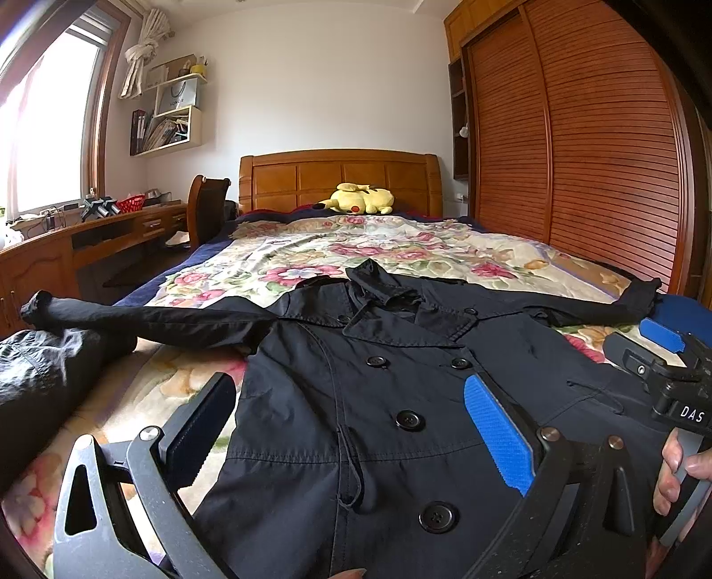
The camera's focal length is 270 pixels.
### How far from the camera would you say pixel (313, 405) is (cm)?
Estimated at 23.6 cm.

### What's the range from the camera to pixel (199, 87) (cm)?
Its depth is about 132.3 cm.

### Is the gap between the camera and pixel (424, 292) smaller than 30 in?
Yes.

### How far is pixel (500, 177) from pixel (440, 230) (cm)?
About 49.3 cm, straight-line.

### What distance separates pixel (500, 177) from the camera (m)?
Roughly 1.285 m.

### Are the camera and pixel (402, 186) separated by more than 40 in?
Yes.

